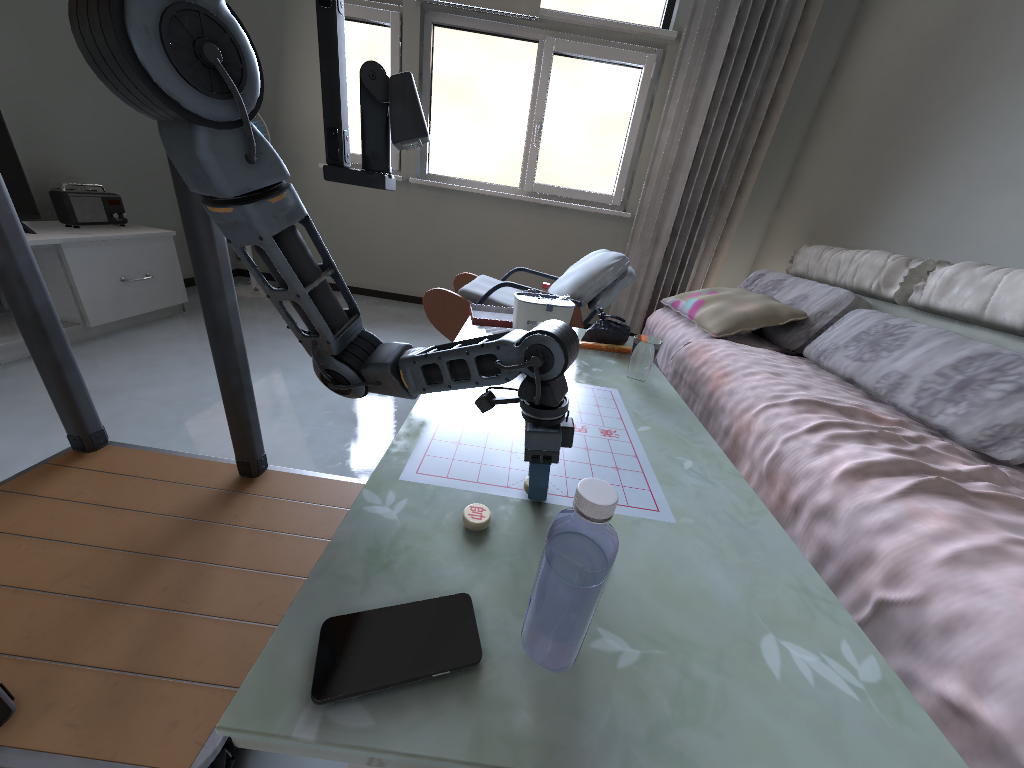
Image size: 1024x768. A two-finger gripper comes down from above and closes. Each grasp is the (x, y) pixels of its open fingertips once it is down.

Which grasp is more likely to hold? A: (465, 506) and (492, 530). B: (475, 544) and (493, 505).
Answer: A

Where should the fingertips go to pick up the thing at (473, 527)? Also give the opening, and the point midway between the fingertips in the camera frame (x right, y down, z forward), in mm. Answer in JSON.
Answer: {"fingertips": [[458, 504], [495, 536]], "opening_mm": 77, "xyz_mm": [-50, 191, 514]}

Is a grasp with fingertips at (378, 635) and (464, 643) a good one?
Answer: No

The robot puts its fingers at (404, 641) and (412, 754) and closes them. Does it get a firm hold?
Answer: No

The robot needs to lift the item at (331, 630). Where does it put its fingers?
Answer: [[400, 598], [402, 695]]

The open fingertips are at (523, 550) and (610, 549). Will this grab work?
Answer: No

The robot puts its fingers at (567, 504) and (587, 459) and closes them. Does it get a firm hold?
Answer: No

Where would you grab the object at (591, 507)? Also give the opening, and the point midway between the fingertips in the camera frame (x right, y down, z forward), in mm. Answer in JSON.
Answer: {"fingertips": [[558, 506], [621, 532]], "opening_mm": 55, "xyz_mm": [65, 114, 310]}

